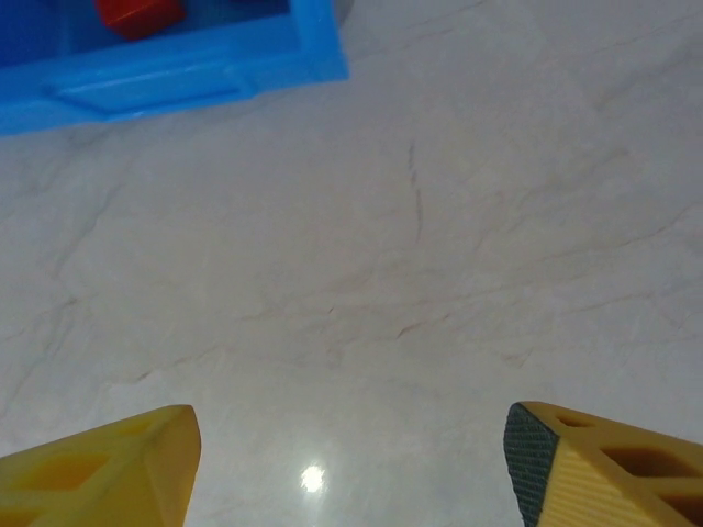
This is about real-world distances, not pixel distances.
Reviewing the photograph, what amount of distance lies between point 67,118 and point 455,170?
16.9 cm

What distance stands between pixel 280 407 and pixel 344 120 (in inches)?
5.68

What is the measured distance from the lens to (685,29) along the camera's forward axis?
0.592ft

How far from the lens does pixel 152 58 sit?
0.507 ft

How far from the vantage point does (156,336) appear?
0.222m

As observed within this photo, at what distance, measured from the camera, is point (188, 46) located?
0.153 meters

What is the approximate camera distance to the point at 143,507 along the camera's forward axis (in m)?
0.070

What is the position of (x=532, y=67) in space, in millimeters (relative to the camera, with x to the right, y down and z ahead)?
(82, -87, 189)

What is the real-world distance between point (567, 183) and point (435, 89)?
0.073 meters

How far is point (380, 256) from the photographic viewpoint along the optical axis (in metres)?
0.204

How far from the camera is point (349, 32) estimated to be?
197mm

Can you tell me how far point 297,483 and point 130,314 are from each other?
0.123 m

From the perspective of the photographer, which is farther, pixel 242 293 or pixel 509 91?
pixel 242 293

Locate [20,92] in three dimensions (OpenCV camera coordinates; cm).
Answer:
(-12.3, -6.5, 16.1)

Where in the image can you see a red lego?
[136,13]

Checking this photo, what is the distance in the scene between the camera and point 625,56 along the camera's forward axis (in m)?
0.184
